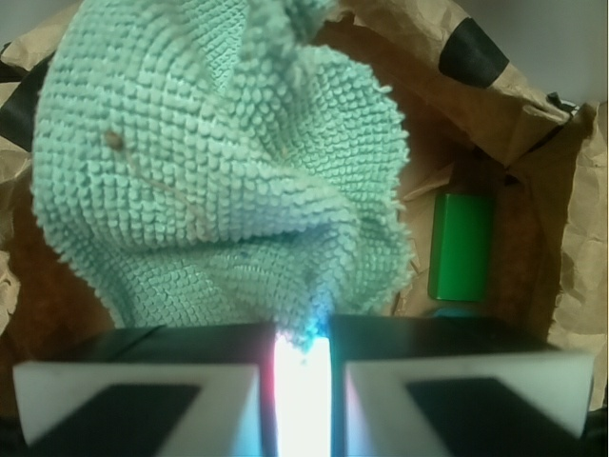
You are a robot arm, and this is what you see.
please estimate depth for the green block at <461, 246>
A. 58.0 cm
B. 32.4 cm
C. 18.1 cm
C
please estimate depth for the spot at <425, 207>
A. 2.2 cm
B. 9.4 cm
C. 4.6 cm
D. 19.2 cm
D
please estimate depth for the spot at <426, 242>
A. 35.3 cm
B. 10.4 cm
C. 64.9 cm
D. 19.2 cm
D
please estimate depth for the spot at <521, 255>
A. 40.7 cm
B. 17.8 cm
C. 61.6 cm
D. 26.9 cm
B
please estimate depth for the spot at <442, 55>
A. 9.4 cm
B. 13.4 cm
A
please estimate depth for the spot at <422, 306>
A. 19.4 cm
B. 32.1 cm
A
